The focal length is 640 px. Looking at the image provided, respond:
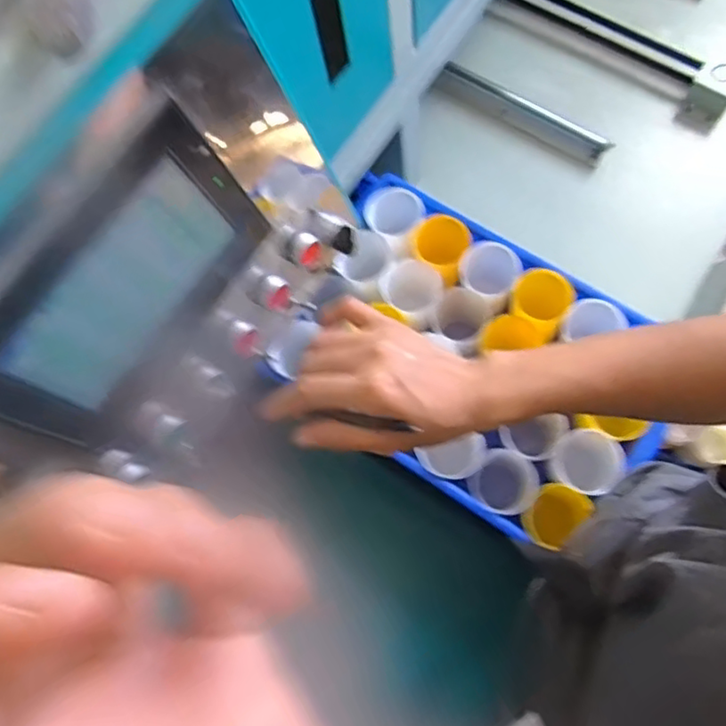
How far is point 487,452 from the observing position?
0.651 m

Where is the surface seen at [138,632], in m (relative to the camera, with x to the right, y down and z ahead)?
(-0.046, 0.056, 0.144)

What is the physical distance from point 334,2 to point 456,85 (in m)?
0.442

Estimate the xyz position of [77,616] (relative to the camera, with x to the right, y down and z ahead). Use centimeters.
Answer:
(-3.9, 3.5, 9.5)

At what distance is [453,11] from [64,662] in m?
0.768

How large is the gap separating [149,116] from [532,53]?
0.726m

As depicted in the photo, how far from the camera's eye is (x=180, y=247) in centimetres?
42.1

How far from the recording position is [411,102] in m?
0.721

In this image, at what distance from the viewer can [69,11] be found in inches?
12.03

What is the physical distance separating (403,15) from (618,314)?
379mm

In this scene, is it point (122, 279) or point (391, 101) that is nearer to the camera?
point (122, 279)

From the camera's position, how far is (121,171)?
0.366m

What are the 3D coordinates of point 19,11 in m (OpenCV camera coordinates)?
(-0.159, -0.166, 0.302)

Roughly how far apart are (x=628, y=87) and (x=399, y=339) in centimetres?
71.2

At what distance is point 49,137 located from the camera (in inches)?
13.01

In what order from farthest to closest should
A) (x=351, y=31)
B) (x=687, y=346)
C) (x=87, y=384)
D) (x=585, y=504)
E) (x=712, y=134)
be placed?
(x=712, y=134) > (x=585, y=504) > (x=351, y=31) > (x=87, y=384) > (x=687, y=346)

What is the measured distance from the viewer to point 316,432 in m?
0.410

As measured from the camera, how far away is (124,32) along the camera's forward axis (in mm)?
334

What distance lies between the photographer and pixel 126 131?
0.357 meters

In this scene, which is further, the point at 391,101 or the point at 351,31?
the point at 391,101

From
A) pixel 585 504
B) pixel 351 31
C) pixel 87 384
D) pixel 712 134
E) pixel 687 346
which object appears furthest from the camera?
pixel 712 134

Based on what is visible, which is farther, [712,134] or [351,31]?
[712,134]

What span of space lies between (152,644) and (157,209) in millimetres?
304
